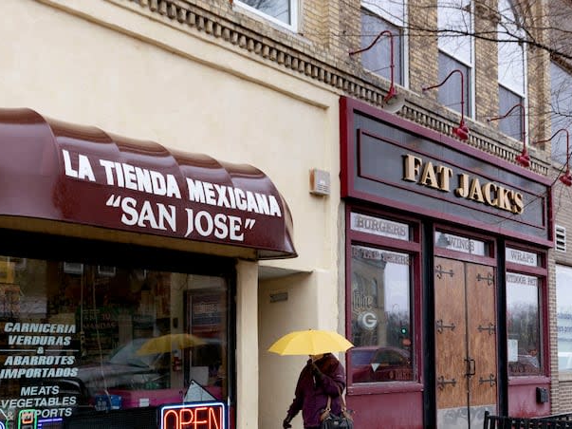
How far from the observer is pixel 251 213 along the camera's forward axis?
827cm

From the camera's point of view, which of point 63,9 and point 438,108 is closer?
point 63,9

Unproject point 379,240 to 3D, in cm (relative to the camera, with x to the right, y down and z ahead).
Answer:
(120, 33, 1134)

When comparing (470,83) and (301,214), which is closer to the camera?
(301,214)

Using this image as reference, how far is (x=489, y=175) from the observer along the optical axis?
13644 millimetres

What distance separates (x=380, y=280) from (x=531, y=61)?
21.2ft

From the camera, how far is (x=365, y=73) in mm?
11298

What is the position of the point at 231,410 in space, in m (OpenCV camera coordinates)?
(-0.55, 2.01, 9.10)

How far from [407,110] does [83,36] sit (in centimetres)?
529

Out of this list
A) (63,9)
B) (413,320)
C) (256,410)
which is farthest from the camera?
(413,320)

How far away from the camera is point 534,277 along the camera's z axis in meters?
15.2

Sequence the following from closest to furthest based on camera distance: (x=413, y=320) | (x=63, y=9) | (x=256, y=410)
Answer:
(x=63, y=9) → (x=256, y=410) → (x=413, y=320)

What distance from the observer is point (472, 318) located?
43.4ft

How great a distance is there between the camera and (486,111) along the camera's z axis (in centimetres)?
1414

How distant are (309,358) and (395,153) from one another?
3599 millimetres

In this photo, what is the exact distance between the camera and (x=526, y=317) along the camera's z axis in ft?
48.5

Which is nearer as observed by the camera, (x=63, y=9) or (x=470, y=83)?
(x=63, y=9)

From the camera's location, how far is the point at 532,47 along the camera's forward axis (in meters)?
11.3

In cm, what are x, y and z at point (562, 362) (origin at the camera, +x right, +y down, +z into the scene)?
(501, 268, 1596)

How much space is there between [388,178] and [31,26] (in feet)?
17.4

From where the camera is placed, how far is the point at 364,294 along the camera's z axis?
440 inches

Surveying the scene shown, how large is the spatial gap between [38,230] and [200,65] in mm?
2604

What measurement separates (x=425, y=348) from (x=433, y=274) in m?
1.03
